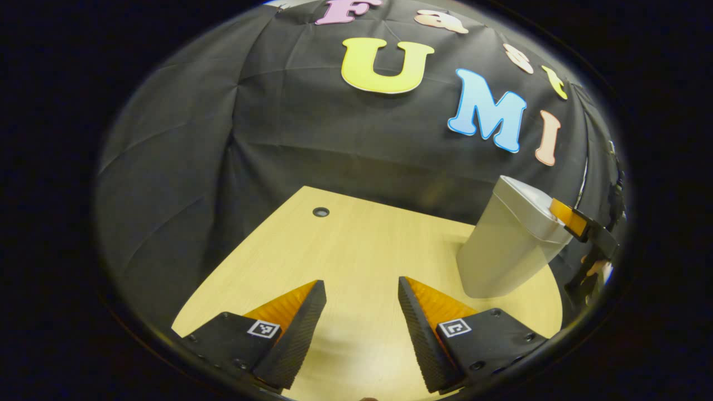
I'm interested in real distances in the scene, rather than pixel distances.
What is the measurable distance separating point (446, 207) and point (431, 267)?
0.281 metres

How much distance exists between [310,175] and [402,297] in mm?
594

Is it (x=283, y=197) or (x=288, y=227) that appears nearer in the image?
(x=288, y=227)

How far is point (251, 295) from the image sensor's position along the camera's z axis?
24.3cm

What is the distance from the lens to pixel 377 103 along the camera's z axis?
0.463 meters

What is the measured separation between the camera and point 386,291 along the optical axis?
31.8cm

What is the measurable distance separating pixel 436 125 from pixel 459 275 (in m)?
0.485

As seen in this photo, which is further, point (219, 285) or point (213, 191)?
point (213, 191)

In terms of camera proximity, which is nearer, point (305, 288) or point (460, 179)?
point (305, 288)

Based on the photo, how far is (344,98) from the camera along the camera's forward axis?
1.545ft

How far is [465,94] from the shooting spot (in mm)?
387

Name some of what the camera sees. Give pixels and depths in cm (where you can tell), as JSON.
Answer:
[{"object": "pale wooden worktop", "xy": [357, 244], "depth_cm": 44.0}, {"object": "grey-white plastic desktop garbage bin", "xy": [502, 244]}]

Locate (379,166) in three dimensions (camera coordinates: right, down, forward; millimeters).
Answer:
(74, -124, 566)

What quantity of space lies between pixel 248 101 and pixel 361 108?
46.8 cm

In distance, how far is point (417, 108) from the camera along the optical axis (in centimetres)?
44.7

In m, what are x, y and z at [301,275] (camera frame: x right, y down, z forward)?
(-0.112, 0.171, 0.320)

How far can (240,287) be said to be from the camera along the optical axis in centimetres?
25.2

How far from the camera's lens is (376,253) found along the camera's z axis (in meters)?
0.420
